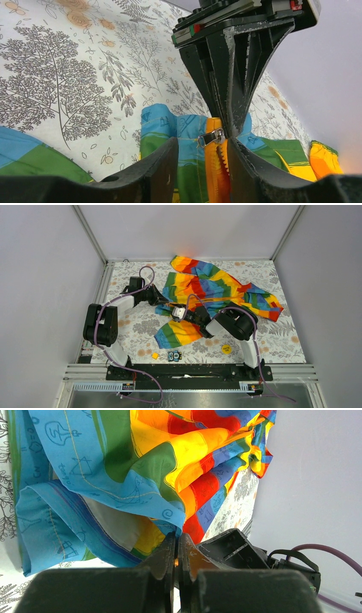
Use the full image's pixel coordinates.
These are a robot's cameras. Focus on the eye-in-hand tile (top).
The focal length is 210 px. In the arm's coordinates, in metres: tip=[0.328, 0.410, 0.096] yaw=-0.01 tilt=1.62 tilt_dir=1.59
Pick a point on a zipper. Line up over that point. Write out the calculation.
Zipper: at (218, 178)
Where the gripper would land: (152, 185)
Offset right in the image ≈ 0.026 m
Offset up in the image ≈ -0.016 m, after correcting for the viewing angle (in raw pixels, the point is above the landing spot)
Image right, in the arm's axes = (cos(yaw), sin(yaw)) = (cos(-0.01), sin(-0.01)) = (1.000, -0.010)
Image up, in the arm's axes = (-sin(yaw), cos(yaw)) = (0.010, 1.000)
Move = offset right · image right + offset up · image up = 0.026 · (1.000, -0.010) + (-0.016) · (0.010, 1.000) = (0.026, -0.016) m
New position = tip + move = (0.328, 0.410) + (0.026, -0.016) = (0.354, 0.394) m
Distance to move = √(0.026² + (-0.016)²) = 0.031 m
Lined up already (within 0.02 m)? 0.031 ≥ 0.02, so no
